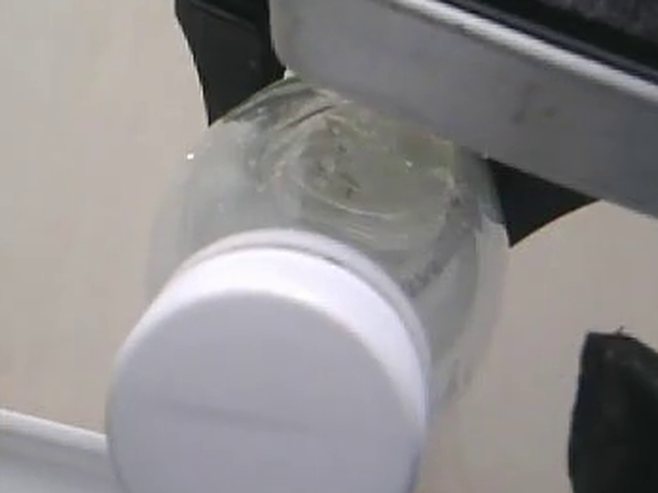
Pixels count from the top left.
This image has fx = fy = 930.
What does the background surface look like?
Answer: Plain, pale beige surface
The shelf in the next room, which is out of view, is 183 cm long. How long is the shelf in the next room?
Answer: The shelf in the next room is 183 cm long.
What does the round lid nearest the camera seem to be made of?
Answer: White plastic
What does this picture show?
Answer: A close-up of a clear container with a round white cap, next to grey and black gripper parts, over a pale beige surface.
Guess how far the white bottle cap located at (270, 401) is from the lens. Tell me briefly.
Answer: 4.6 inches from the camera.
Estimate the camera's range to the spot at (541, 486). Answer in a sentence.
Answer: It's 14.0 inches away.
